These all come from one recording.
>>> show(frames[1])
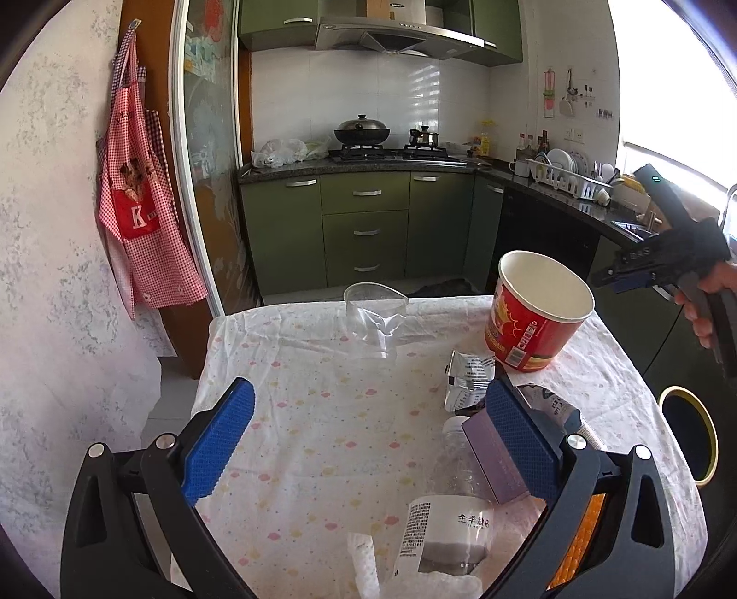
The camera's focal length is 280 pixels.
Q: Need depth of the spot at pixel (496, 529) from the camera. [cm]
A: 16.2 centimetres
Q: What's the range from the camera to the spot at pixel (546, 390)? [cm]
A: 21.7 centimetres
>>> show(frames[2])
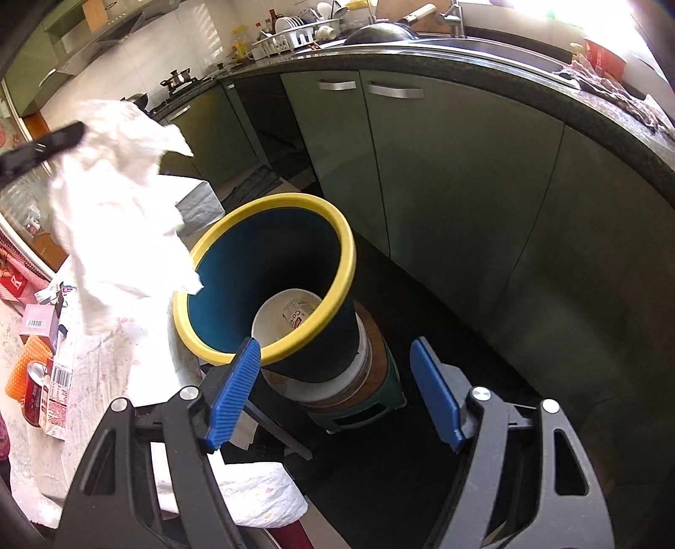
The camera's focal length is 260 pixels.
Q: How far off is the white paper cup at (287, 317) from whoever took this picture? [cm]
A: 38.9 centimetres
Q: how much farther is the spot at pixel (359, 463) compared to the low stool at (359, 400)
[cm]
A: 16.4 centimetres
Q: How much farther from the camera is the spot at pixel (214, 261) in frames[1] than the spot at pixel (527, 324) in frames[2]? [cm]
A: 44.4 centimetres
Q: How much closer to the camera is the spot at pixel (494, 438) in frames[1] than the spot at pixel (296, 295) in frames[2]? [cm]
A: 21.9 centimetres
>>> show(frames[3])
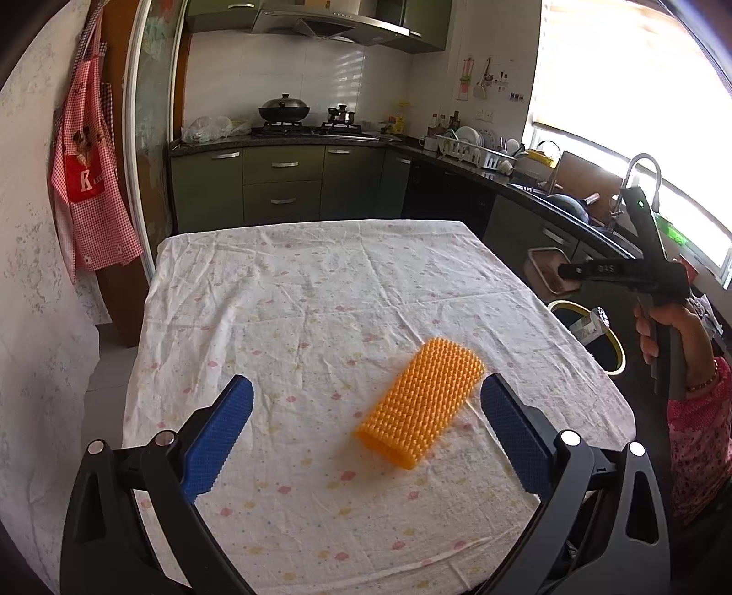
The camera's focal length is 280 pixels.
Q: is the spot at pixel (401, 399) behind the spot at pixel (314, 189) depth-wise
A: No
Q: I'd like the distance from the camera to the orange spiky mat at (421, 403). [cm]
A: 21.9 centimetres
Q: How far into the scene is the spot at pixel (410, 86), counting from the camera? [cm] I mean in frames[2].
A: 34.3 centimetres
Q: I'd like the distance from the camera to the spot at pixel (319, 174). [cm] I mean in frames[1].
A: 126.8 centimetres
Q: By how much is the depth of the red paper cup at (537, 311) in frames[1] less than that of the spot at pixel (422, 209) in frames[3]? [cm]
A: 116.4 centimetres
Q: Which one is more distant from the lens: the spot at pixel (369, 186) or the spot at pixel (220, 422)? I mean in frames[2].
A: The spot at pixel (369, 186)
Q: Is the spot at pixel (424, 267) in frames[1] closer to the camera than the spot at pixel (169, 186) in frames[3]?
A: No
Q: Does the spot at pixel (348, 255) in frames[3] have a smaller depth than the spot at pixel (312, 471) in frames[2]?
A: Yes
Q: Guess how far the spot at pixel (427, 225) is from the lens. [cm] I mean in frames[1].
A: 152.7 centimetres
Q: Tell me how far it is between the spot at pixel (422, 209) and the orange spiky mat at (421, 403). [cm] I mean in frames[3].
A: 134.8 centimetres
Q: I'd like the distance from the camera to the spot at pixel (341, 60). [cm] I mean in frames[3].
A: 148.3 centimetres
